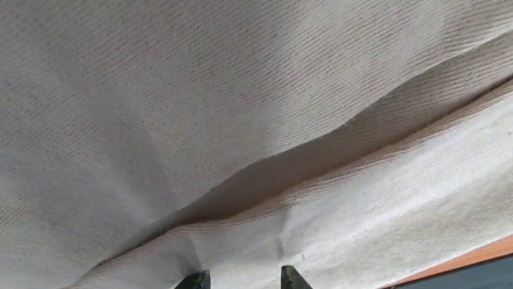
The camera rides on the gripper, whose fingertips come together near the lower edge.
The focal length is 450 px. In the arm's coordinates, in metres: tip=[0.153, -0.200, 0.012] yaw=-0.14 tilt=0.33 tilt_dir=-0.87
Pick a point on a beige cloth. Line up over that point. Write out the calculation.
Beige cloth: pixel (112, 114)
Where the gripper would land: (242, 273)
Gap right in the picture: about -0.021 m
Gap up in the picture: about 0.084 m
Picture right, in the arm's axes = (cos(yaw), sin(yaw)) = (cos(-0.14), sin(-0.14)) = (0.990, -0.140)
Picture up, in the arm's axes = (-sin(yaw), cos(yaw)) = (0.140, 0.990)
Move = gap right * picture right + gap up * picture up = -0.021 * (0.990, -0.140) + 0.084 * (0.140, 0.990) = (-0.009, 0.086) m
New position = tip + move = (0.153, -0.200) + (-0.009, 0.086) = (0.144, -0.114) m
Length of the move = sqrt((-0.009)^2 + 0.086^2) = 0.086 m
Lined up already (within 0.02 m)? 0.086 >= 0.02, so no
